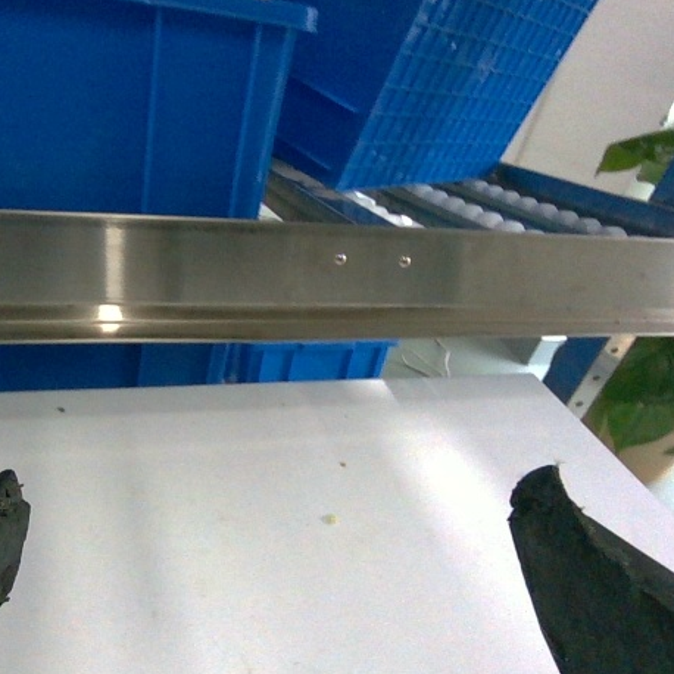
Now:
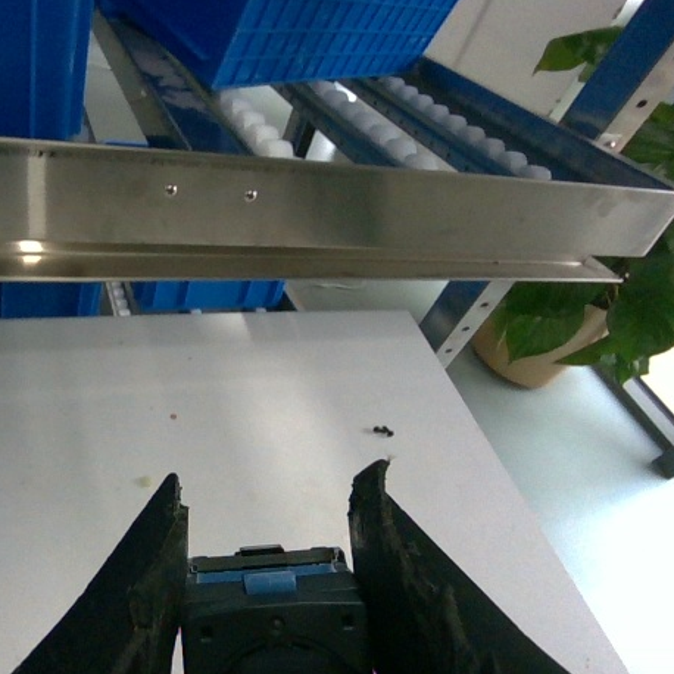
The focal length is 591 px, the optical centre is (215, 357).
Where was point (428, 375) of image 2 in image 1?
[567, 429]
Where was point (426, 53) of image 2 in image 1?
[502, 160]
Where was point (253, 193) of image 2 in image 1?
[407, 259]
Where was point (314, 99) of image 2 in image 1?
[414, 200]
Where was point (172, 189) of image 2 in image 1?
[342, 258]
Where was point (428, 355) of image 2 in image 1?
[563, 411]
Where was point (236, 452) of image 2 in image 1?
[406, 495]
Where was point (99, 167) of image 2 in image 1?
[288, 239]
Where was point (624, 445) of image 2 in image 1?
out of view
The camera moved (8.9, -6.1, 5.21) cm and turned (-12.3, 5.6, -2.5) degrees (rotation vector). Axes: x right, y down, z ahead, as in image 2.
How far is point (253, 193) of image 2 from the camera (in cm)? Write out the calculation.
Match in image 1: (407, 259)
Lens distortion: small
With the camera's turn undone = (407, 259) rotated by (12.3, -5.6, 2.5) degrees = (361, 134)
Parallax in x = 361 - 253 = 108 px
Pixels from centre = 361 - 215 = 146 px
Depth = (focal length · move right - pixels from centre · move ahead) / parallax = (591 · 8.9 - 146 · 5.21) / 108 = (5259.9 - 760.66) / 108 = 4499.24 / 108 = 41.7 cm
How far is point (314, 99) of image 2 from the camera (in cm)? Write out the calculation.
Match in image 1: (414, 200)
Lens distortion: small
With the camera's turn undone = (414, 200) rotated by (12.3, -5.6, 2.5) degrees = (375, 69)
Parallax in x = 375 - 314 = 61 px
Pixels from centre = 375 - 215 = 160 px
Depth = (focal length · move right - pixels from centre · move ahead) / parallax = (591 · 8.9 - 160 · 5.21) / 61 = (5259.9 - 833.6) / 61 = 4426.3 / 61 = 72.6 cm
